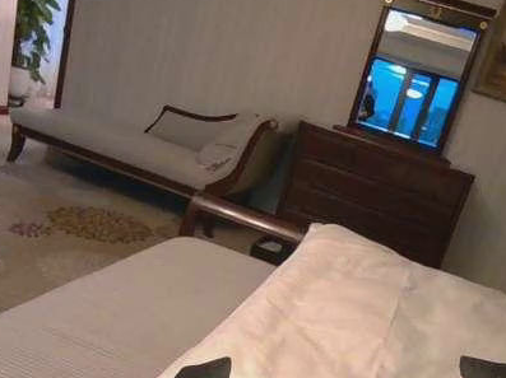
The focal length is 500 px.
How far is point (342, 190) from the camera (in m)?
3.245
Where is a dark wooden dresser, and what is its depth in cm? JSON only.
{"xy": [395, 195], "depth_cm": 317.5}
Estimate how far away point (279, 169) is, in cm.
361.6
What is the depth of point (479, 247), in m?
3.645
